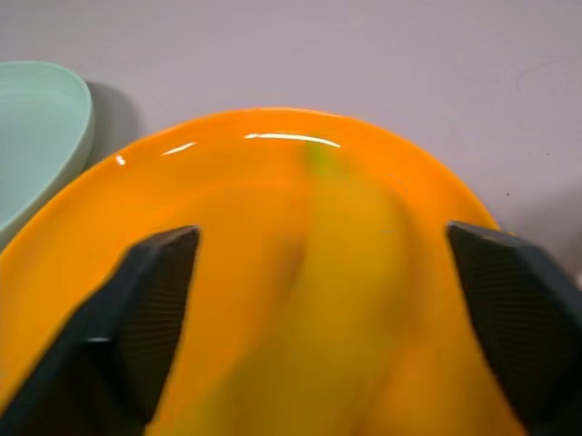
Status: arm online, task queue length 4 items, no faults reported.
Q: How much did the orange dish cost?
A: Can't tell from the photo.
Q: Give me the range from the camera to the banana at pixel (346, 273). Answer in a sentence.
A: In this image, the depth of the banana at pixel (346, 273) is roughly 5.5 inches.
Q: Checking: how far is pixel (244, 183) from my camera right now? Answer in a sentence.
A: The distance between the camera and pixel (244, 183) comes out to 7.0 inches.
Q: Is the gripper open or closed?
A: It's open.
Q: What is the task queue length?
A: 4 items
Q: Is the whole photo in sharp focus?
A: No, the middle of the view and the gripper's fingers look blurry.
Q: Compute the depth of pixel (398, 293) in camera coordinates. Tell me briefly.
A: The distance between the lens and pixel (398, 293) is 5.1 inches.
